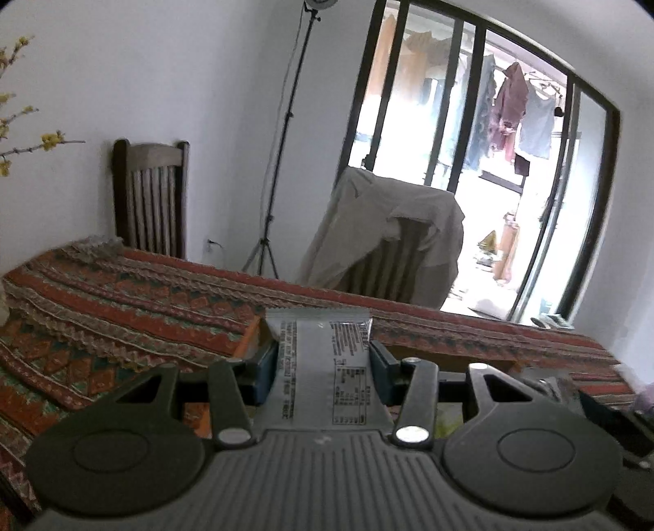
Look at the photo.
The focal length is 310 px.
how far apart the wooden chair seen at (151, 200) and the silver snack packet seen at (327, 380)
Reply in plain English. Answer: Straight-line distance, the wooden chair seen at (151, 200) to the silver snack packet seen at (327, 380): 3ft.
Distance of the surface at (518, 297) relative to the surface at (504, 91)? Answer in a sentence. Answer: In the real scene, the surface at (504, 91) and the surface at (518, 297) are separated by 6ft, point to point.
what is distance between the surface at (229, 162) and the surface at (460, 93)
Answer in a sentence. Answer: The vector from the surface at (229, 162) to the surface at (460, 93) has a length of 5ft.
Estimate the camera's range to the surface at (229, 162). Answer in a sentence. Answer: The range from the camera to the surface at (229, 162) is 5ft.
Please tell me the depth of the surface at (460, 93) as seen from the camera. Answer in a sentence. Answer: The distance between the lens and the surface at (460, 93) is 5ft.
